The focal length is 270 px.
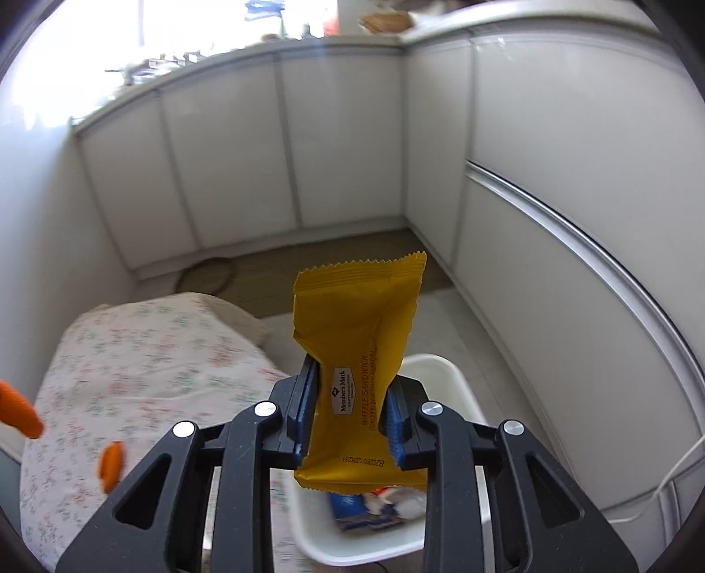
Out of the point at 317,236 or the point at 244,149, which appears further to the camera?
the point at 317,236

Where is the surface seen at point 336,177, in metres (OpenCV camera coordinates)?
(-0.036, -0.393, 0.883)

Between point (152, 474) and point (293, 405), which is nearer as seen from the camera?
point (152, 474)

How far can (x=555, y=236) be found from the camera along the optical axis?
331mm

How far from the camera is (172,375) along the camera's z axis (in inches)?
12.79

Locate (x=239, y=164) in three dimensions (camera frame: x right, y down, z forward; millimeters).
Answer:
(-352, -418, 773)

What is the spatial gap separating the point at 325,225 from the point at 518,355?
786mm

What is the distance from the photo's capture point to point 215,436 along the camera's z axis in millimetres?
68

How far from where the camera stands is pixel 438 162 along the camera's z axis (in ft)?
2.174

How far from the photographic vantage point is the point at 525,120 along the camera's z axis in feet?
1.034

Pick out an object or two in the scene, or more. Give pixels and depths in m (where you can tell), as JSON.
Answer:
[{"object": "blue-and-white packet", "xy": [374, 507], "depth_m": 0.353}, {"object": "yellow foil snack wrapper", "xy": [358, 335], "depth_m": 0.099}, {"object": "white plastic bin", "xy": [440, 379], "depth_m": 0.328}, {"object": "small orange peel scrap", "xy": [110, 465]}]

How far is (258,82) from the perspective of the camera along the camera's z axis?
61.2cm

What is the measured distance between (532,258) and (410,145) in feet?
1.992

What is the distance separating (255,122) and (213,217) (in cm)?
37.2

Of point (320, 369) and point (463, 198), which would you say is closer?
point (320, 369)

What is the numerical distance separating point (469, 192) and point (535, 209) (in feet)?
0.692

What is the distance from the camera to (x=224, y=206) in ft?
2.810

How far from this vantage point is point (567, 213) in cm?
29.7
